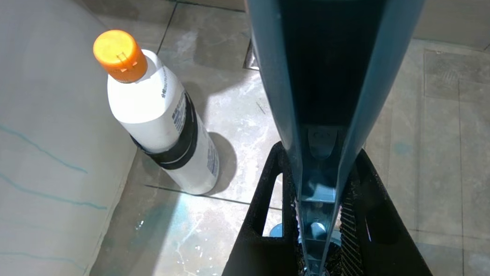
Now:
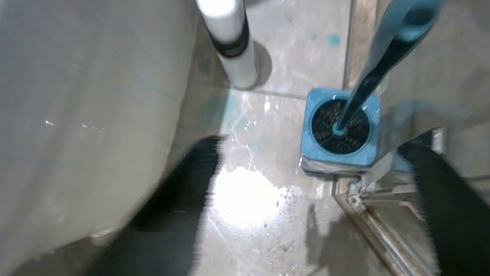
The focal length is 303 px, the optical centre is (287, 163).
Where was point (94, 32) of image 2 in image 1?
out of view
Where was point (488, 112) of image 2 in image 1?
out of view
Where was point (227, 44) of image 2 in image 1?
[160, 154]
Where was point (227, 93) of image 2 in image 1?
[177, 198]
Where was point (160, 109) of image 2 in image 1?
[74, 226]
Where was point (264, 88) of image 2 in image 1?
[225, 193]
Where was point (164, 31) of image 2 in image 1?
[87, 126]
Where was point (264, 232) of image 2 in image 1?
out of view
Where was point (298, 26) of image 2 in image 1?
[272, 118]
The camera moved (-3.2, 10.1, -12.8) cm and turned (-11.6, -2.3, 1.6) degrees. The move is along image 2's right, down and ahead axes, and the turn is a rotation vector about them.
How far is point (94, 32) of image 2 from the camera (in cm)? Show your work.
Same point in image 1: out of view, so can't triangulate
Estimated depth ≈ 28.4 cm
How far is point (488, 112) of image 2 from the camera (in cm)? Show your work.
Same point in image 1: out of view, so can't triangulate
Estimated depth ≈ 58.0 cm
